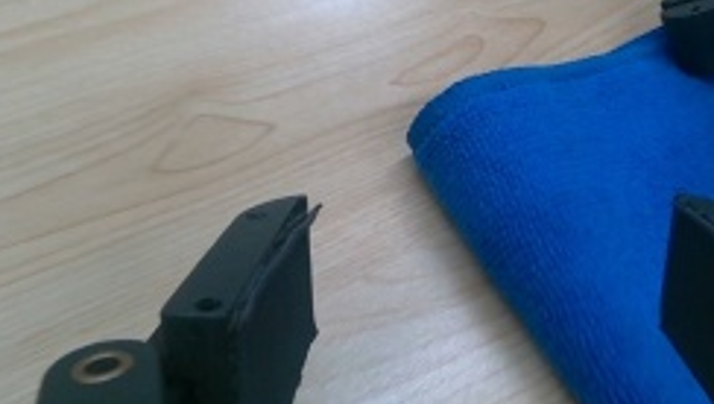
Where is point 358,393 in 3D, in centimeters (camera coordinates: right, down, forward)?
(0.1, 4.1, 13.5)

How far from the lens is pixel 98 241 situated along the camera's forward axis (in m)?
0.148

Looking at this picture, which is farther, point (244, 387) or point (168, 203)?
point (168, 203)

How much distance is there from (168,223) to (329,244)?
37mm

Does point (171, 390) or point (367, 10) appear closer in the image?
point (171, 390)

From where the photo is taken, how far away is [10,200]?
0.151m

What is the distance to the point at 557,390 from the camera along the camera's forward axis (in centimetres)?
13.9

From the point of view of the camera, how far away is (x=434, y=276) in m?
0.151

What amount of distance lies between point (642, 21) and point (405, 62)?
0.091 m

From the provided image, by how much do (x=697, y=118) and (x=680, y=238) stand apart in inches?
4.37

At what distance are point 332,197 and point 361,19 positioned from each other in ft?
0.218

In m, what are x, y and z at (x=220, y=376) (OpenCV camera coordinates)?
(-0.015, 0.019, 0.071)

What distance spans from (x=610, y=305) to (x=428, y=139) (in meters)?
0.059

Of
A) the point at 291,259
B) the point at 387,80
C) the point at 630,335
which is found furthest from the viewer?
the point at 387,80

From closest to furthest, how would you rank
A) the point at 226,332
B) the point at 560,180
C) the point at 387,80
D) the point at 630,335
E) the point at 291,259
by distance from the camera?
1. the point at 226,332
2. the point at 291,259
3. the point at 630,335
4. the point at 560,180
5. the point at 387,80

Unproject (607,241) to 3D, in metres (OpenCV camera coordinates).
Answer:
(0.059, 0.009, 0.144)

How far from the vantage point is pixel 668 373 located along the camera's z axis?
12.4cm

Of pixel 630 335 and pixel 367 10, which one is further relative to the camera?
pixel 367 10

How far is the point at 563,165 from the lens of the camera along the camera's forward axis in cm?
15.6

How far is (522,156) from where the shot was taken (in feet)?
0.500

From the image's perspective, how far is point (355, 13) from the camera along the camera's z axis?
0.198 m

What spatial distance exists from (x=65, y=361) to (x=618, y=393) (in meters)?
0.107

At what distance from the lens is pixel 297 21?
0.193 metres
